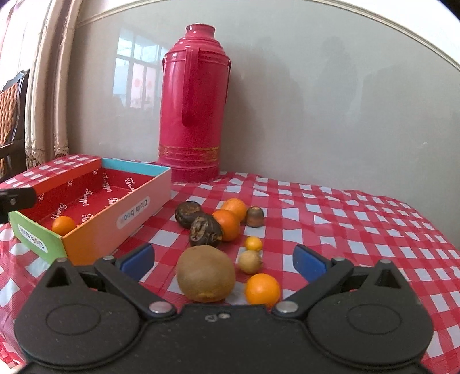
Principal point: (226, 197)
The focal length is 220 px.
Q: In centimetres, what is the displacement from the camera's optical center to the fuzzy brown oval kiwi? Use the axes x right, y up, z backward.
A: (-1.5, -6.6, -16.2)
